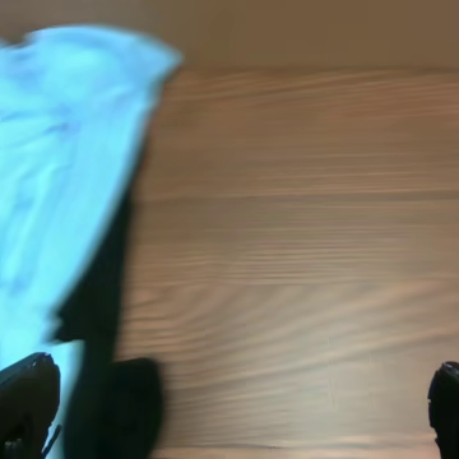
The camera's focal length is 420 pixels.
Forward distance along the gripper's axis, fingertips to the pale blue cloth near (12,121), in cm? -> 31 cm.
Test item: indicate whether the pale blue cloth is located left or right of the gripper. -> Left.
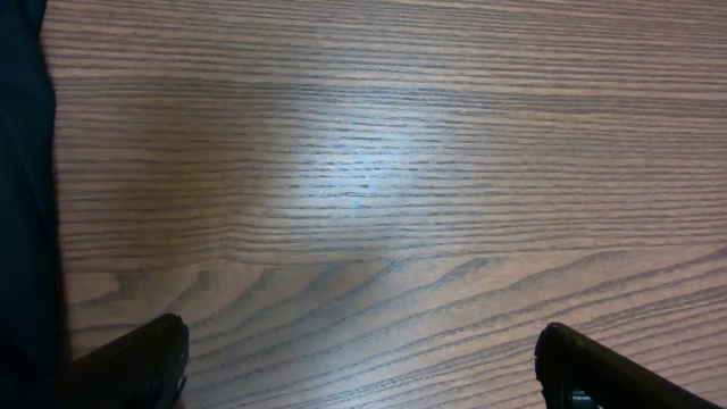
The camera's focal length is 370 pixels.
Forward distance along the gripper's axis, fingertips to the large black garment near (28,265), in cm? -> 5 cm.
Test item: indicate whether the large black garment is located left or right of the gripper. -> Left.
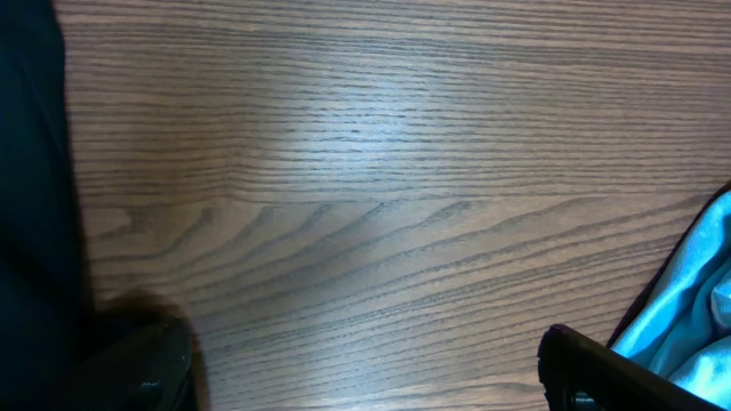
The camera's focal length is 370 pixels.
Forward distance along the gripper's axis, fingertips to the large black garment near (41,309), in cm? -> 5 cm.
Test item: indicate whether the pale blue cloth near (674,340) is located left or right of the gripper. -> Right.
